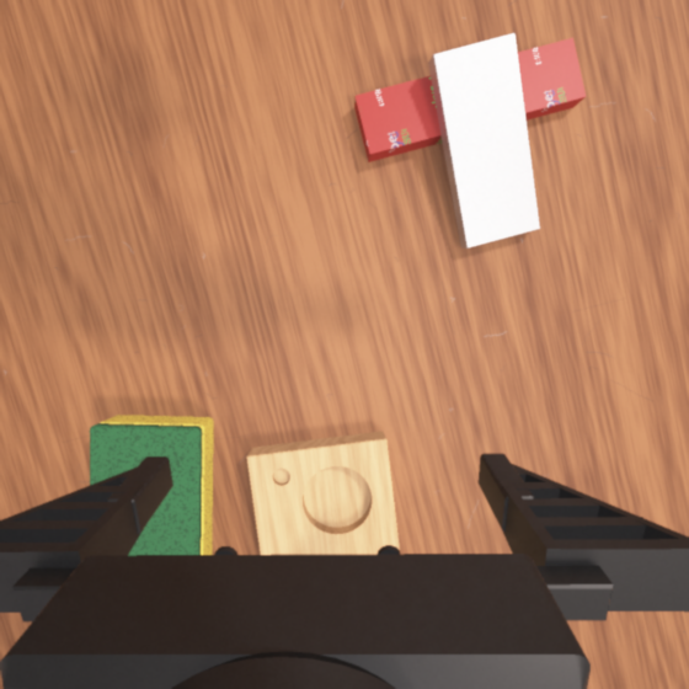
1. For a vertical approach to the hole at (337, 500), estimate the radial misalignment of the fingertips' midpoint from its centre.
2.0 inches
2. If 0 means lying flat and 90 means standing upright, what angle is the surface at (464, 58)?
11°
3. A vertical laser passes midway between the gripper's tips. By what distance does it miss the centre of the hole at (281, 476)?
1.8 inches
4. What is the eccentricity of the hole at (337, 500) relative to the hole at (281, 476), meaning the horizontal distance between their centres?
1.3 inches
